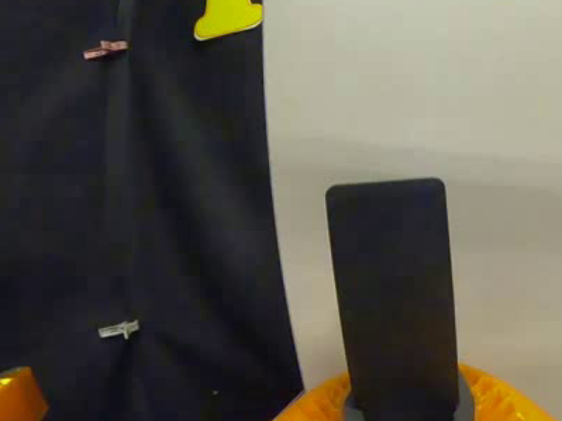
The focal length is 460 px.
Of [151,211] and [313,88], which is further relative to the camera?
[151,211]

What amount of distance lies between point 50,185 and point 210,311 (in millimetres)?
468

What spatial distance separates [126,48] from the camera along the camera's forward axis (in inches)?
34.50

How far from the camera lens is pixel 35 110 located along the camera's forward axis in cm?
88.5

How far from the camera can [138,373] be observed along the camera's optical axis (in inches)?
36.30

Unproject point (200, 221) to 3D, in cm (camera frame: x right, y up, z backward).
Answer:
(-15.3, -2.6, -84.7)

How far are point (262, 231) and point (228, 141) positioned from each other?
19.5 cm

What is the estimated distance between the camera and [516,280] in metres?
0.148

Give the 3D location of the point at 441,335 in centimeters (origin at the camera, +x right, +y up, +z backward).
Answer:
(4.3, -4.1, -11.8)

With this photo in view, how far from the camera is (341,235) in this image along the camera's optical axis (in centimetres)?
12.3

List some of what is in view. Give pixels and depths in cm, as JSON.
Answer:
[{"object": "handle", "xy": [392, 307], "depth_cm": 12.1}, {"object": "door", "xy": [544, 68], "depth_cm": 13.1}]

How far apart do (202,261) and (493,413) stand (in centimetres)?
77.4

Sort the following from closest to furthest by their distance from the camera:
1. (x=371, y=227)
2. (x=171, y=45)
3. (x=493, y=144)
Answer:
(x=371, y=227) < (x=493, y=144) < (x=171, y=45)

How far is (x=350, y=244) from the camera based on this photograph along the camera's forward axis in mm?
123

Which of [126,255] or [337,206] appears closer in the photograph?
[337,206]

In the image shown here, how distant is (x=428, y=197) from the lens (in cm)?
11.7

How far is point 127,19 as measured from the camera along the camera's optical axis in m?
0.875

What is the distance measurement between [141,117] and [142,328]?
48.2 centimetres
